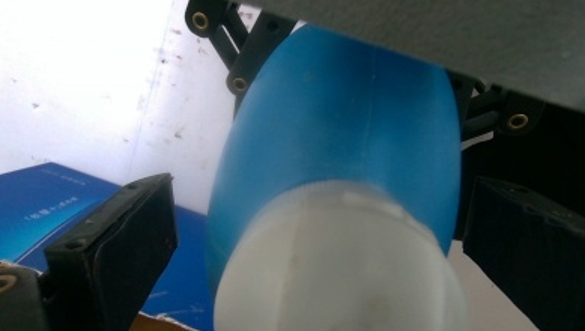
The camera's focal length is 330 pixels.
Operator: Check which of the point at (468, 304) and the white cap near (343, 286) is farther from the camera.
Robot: The point at (468, 304).
